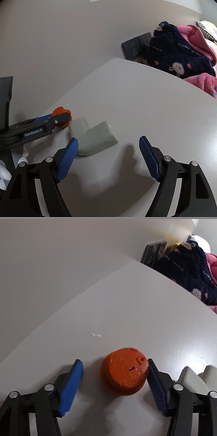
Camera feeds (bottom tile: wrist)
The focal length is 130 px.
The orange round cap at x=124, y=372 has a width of 1.7 in.
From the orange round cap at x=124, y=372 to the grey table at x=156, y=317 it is 4.3 in.
